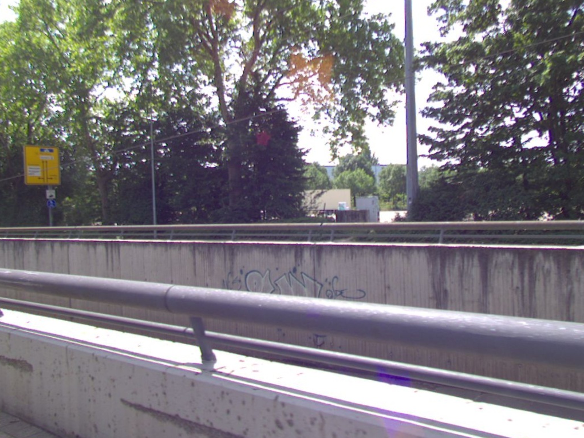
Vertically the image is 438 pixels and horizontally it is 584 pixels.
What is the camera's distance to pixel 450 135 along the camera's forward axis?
21204 mm

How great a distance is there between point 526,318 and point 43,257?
52.9ft

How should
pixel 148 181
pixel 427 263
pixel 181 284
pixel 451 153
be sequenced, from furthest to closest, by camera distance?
pixel 148 181 > pixel 451 153 > pixel 181 284 > pixel 427 263

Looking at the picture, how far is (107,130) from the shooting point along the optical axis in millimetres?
38940

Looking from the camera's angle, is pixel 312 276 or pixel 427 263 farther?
pixel 312 276

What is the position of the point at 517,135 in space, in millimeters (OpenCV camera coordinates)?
(7986, -2893, 20422)

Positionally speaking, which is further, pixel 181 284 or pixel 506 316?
pixel 181 284

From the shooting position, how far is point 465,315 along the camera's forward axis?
9.98m

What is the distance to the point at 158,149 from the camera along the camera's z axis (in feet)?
112

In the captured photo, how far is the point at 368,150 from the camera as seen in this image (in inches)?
1326

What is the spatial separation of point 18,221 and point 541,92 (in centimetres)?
3868

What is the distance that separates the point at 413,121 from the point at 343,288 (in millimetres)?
13010

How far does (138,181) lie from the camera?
3638 centimetres

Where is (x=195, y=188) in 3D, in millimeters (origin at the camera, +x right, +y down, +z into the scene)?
(-5386, -1651, 31613)

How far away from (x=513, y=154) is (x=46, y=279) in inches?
677

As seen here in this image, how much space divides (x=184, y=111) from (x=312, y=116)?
7.38 meters

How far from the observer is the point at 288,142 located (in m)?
30.1

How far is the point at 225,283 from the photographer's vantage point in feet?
45.3

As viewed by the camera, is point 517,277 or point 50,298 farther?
point 50,298

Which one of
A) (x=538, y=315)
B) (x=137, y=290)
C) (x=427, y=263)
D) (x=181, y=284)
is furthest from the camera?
(x=137, y=290)

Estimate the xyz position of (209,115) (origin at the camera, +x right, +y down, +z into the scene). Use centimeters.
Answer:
(-482, -584, 3302)

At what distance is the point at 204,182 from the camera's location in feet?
101

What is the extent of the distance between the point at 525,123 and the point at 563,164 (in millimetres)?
1977
